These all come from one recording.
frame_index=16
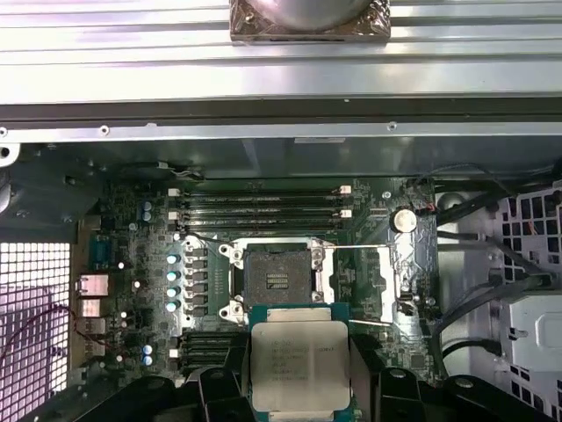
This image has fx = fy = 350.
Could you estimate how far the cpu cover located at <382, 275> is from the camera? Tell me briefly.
30.7cm, roughly.
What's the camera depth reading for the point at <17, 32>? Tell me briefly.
33.3cm.
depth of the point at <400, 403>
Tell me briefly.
About 9.5cm.
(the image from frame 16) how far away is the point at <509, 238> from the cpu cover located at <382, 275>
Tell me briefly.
Around 11.7cm.
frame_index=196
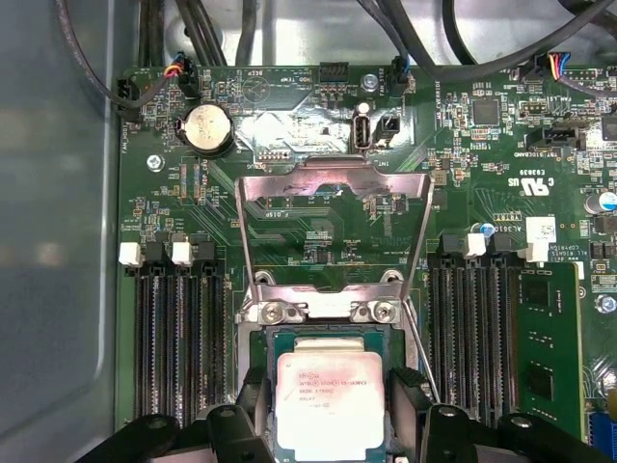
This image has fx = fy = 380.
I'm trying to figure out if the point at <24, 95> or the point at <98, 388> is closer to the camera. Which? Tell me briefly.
The point at <24, 95> is closest.
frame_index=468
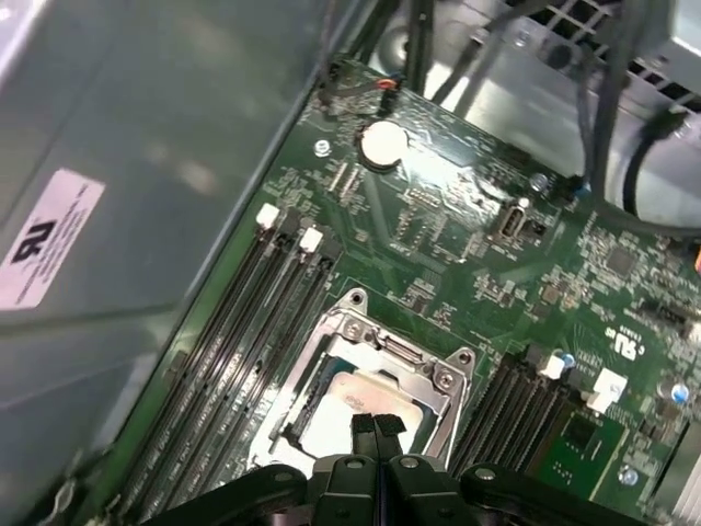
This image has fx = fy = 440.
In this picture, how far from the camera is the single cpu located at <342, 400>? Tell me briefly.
Around 18.6cm.
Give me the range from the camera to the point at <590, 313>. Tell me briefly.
Roughly 20.0cm from the viewpoint.
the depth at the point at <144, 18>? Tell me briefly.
Estimated at 7.8cm.
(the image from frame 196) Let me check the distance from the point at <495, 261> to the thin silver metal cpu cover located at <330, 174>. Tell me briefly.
I get 7.8cm.
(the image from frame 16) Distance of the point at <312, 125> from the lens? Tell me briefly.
Somewhere near 16.6cm.
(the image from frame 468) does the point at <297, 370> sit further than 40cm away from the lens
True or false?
False.
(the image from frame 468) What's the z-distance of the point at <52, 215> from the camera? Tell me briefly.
It's about 8.3cm away.
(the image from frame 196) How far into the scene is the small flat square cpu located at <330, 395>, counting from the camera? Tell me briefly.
It's roughly 15.3cm from the lens.
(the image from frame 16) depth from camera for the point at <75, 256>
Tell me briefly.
Estimated at 27.9cm.
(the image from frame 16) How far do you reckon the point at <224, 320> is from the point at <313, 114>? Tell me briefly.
Around 20.7cm, point to point.
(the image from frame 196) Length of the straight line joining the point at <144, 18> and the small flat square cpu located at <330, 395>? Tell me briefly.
Around 19.6cm.
